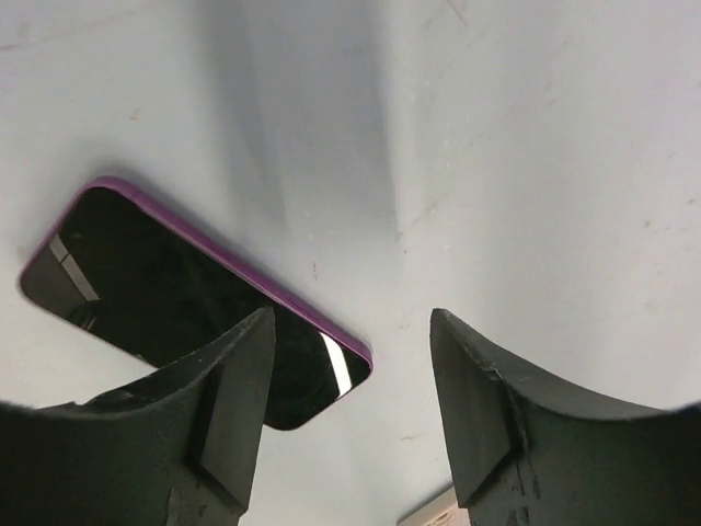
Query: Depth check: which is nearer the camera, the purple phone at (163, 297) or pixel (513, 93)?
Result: Pixel (513, 93) is nearer.
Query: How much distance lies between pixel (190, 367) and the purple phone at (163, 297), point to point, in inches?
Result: roughly 3.8 in
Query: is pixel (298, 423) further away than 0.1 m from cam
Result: yes
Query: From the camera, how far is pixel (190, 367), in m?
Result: Pixel (190, 367) sits about 0.092 m away.
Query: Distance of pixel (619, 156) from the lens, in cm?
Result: 16.4 cm, roughly.
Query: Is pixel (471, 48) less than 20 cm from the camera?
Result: yes
